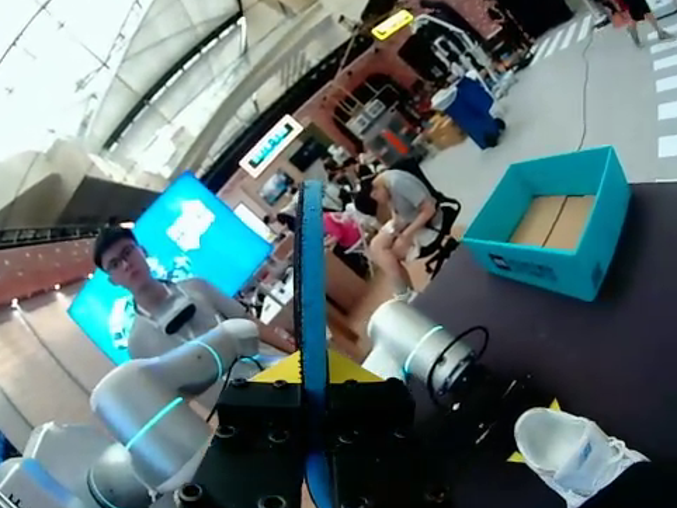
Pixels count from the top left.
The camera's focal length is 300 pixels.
Depth of the point at [385, 177] from the viewer? Use a full sentence.
From the lens, the point at [385, 177] is about 1.91 meters away.
Depth of the insole near [312, 270] from the viewer? Use a full sentence.
From the lens, the insole near [312, 270] is about 0.10 meters away.
Depth of the point at [209, 308] from the viewer? Use a full sentence.
From the lens, the point at [209, 308] is about 1.04 meters away.
Depth of the point at [273, 97] from the viewer? Use a full sentence.
From the lens, the point at [273, 97] is about 6.38 meters away.
Depth of the point at [434, 446] from the viewer? Use a full sentence.
From the lens, the point at [434, 446] is about 0.49 meters away.
Depth of the point at [478, 169] from the viewer? Use a full sentence.
From the lens, the point at [478, 169] is about 3.14 meters away.
how far is it the point at [273, 97] to the insole near [312, 270]
Use a full sentence.
The Euclidean distance from the point at [273, 97] to the insole near [312, 270] measures 7.51 meters.
